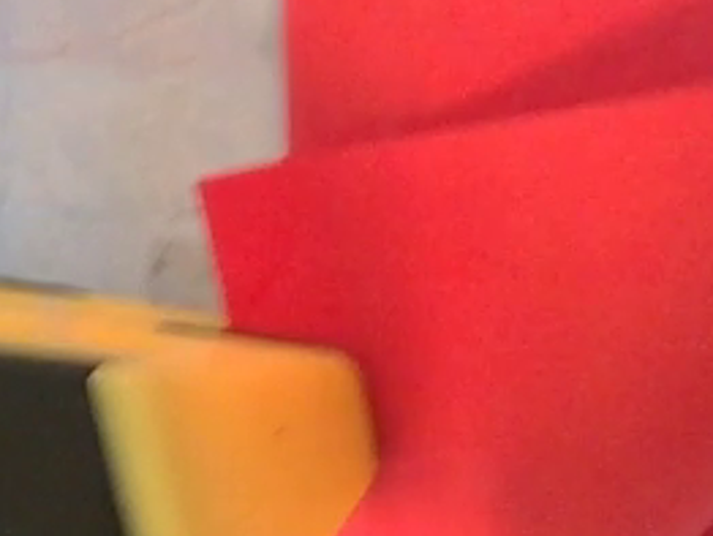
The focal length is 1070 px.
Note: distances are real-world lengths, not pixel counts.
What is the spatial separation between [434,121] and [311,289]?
22 millimetres

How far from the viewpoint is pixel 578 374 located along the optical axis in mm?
104

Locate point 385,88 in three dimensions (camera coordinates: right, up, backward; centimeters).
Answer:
(0.3, 1.9, -12.0)

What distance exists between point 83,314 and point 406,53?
0.044 m

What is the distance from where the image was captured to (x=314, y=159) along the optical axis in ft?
0.381

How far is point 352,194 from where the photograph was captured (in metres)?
0.115

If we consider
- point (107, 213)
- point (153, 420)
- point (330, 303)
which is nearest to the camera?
point (153, 420)

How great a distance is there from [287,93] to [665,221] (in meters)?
0.048

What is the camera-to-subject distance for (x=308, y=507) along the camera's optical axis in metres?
0.106

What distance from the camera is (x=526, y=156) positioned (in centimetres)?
10.7

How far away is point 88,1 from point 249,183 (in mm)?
50

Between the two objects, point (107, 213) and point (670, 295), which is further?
point (107, 213)

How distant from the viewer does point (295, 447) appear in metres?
0.104

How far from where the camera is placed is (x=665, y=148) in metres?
0.100

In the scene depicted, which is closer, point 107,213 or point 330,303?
point 330,303

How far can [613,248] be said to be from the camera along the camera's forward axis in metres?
0.103

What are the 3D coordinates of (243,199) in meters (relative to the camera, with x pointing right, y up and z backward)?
(-0.012, 0.007, -0.117)

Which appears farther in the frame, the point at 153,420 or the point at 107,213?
the point at 107,213

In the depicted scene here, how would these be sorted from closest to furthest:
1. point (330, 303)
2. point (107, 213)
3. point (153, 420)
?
point (153, 420) < point (330, 303) < point (107, 213)

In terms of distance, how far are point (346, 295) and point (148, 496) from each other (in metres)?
0.036

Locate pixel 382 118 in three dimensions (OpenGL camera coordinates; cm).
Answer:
(0.2, 1.6, -12.1)

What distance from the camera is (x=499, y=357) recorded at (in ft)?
0.357
